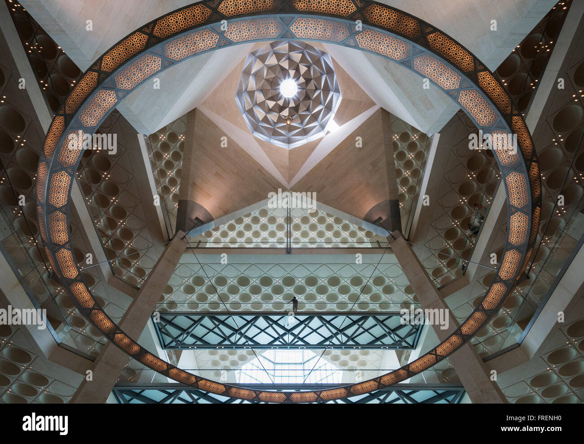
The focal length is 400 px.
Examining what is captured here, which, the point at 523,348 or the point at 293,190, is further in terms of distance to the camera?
the point at 293,190

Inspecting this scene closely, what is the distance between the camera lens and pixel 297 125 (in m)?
24.2

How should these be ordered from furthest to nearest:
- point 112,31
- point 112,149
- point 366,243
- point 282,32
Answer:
point 366,243 → point 112,149 → point 112,31 → point 282,32

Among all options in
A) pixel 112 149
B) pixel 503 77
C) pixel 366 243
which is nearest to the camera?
pixel 503 77

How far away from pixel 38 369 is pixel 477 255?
17.3m

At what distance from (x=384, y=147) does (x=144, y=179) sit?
1078 cm

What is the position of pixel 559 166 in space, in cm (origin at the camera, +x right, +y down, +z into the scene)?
(863, -179, 1300)

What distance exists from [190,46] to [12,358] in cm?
1266

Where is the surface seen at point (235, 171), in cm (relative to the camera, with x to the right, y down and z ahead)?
(-274, -243, 1948)

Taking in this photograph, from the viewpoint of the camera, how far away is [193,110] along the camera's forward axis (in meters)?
18.8

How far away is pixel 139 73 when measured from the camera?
7.95m

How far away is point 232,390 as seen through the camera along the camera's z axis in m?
10.7

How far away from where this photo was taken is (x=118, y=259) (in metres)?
17.7

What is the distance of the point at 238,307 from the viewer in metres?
19.8

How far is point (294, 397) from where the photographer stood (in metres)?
10.9

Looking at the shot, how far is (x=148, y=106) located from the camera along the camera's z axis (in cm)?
1445

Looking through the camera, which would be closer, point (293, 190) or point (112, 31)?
point (112, 31)

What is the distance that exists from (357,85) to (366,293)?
11008 millimetres

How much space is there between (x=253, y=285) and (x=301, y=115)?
10516mm

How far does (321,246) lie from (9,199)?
1343cm

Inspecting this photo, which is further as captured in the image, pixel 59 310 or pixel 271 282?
pixel 271 282

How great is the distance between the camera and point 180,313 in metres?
19.5

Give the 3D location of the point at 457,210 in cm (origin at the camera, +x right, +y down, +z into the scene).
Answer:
(731, -52, 1786)
